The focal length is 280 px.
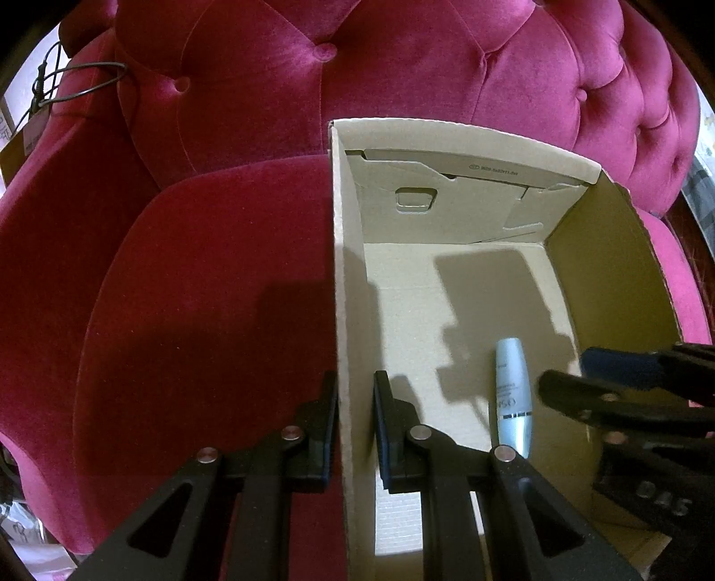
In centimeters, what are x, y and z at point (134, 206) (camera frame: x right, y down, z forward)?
(-30.2, -14.3, 27.8)

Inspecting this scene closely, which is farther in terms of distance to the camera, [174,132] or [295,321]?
[174,132]

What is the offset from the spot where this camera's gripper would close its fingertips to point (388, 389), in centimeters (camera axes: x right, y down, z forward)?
(1.5, -0.3, -2.4)

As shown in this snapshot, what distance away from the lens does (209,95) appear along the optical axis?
0.733 ft

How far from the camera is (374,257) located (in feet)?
0.73

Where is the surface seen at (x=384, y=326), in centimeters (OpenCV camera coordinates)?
(2.4, 1.3, 20.0)

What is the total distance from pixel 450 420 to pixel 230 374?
16.0 centimetres

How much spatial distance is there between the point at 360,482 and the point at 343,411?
1.02 inches

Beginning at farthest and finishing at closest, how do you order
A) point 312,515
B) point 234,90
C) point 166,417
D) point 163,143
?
point 163,143 → point 234,90 → point 166,417 → point 312,515

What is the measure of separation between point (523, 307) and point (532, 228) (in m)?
0.08

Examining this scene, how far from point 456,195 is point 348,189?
94 mm

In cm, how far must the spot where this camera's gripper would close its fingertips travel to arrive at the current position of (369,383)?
2.2

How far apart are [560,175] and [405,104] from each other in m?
0.19

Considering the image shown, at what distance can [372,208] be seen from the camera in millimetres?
192

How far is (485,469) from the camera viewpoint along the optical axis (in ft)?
0.21

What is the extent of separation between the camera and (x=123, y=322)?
20.7cm

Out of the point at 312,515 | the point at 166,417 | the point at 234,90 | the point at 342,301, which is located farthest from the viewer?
the point at 234,90

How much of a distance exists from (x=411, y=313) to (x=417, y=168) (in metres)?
0.10

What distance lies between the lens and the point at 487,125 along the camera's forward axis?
0.847 ft

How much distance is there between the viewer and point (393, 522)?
0.14 m

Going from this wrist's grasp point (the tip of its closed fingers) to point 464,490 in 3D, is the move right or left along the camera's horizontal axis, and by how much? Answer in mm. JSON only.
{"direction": "right", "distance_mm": 29}

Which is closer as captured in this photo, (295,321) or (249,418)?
(249,418)

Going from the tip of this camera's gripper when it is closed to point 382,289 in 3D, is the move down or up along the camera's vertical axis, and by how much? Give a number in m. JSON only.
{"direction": "up", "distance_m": 0.050}

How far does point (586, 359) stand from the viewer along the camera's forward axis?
0.389 ft

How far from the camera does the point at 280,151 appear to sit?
30.4 centimetres

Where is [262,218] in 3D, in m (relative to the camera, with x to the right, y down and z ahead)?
(-0.088, -0.090, 0.255)

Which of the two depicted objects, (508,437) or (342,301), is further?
(508,437)
